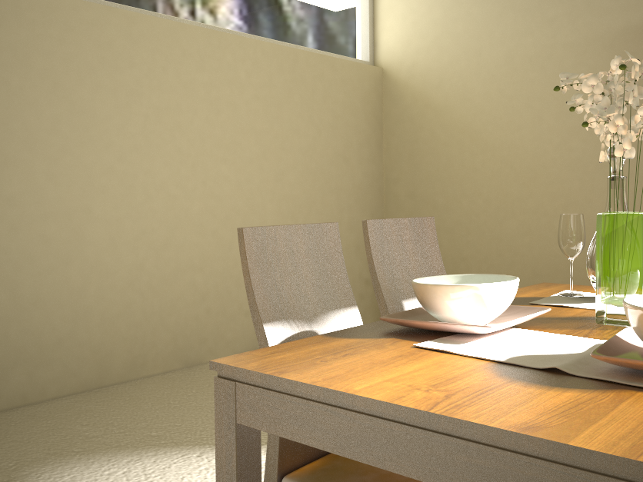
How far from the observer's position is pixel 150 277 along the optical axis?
4.20 meters

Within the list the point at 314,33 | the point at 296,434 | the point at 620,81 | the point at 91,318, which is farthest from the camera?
the point at 314,33

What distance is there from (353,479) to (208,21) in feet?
12.5

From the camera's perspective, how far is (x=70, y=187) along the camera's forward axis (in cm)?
380

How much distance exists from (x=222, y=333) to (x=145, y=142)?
54.2 inches

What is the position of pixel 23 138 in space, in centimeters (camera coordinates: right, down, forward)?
(-156, -54, 360)

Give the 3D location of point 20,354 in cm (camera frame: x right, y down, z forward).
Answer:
(-158, 60, 363)

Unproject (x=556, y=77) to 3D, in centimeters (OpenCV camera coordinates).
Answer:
(168, -117, 483)

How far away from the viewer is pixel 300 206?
5.15 metres

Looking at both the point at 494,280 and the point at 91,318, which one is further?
the point at 91,318

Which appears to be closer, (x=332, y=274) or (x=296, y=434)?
(x=296, y=434)

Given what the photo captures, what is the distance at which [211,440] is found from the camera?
122 inches

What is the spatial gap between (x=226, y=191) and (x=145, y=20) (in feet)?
3.93

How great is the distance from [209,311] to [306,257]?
2973mm

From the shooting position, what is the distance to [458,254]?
17.9 ft

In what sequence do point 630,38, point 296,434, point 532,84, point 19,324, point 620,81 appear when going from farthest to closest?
point 532,84 > point 630,38 > point 19,324 > point 620,81 > point 296,434

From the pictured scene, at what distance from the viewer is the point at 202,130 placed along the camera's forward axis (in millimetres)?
4453

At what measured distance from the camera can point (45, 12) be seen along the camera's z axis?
366cm

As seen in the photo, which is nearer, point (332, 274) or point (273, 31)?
point (332, 274)

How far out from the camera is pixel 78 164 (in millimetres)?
3831

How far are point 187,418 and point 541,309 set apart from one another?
2330mm

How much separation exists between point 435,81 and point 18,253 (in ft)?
11.3

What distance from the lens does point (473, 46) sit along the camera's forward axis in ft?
17.2
